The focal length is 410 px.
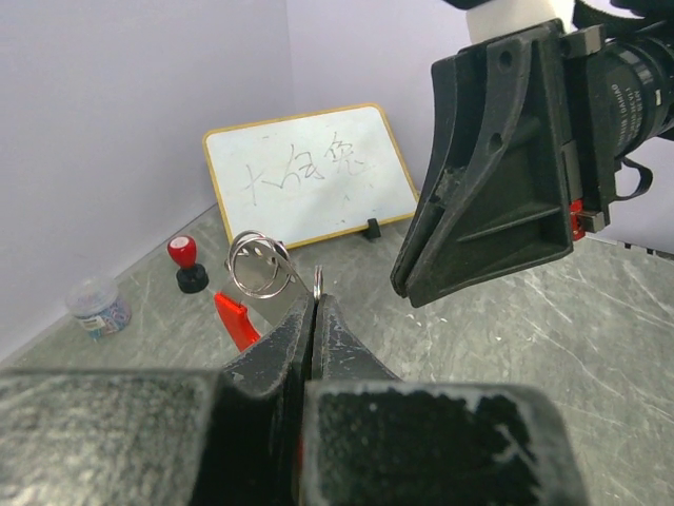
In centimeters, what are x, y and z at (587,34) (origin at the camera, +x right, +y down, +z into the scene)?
(9.4, -8.3, 15.3)

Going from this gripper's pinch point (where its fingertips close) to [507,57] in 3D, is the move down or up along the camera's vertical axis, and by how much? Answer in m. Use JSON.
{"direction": "up", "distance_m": 0.101}

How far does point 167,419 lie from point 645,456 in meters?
0.492

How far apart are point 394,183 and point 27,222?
497 mm

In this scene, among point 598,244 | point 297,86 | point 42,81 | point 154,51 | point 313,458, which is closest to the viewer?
point 313,458

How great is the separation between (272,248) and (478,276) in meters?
0.102

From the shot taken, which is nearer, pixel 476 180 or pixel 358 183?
pixel 476 180

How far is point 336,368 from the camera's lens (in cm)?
8.2

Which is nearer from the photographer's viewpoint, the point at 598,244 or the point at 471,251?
the point at 471,251

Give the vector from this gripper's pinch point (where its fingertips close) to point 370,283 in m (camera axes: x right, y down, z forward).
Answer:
(0.046, 0.019, 0.420)

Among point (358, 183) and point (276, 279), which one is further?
point (358, 183)

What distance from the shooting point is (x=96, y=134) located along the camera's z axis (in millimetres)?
524

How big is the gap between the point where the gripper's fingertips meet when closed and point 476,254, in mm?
84

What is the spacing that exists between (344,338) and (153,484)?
0.073 m

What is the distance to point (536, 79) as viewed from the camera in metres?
0.167

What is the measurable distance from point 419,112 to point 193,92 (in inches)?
14.73

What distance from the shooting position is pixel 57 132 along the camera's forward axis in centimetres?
48.3

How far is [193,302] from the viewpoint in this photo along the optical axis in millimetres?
554

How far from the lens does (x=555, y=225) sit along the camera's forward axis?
0.192m

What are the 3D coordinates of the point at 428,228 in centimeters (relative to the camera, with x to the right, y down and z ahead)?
(4.6, -1.4, 20.8)

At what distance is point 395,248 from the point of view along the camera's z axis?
0.626m

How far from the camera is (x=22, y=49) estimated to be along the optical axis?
42.6cm

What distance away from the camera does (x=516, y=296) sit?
21.30 inches

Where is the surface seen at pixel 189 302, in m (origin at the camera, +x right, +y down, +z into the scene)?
(-0.198, 0.062, 0.554)

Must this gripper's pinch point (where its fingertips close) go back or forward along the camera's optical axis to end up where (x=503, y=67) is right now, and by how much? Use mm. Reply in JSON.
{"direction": "forward", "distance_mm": 22}

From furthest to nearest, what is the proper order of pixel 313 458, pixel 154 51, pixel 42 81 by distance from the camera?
pixel 154 51, pixel 42 81, pixel 313 458

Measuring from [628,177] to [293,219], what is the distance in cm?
50.1
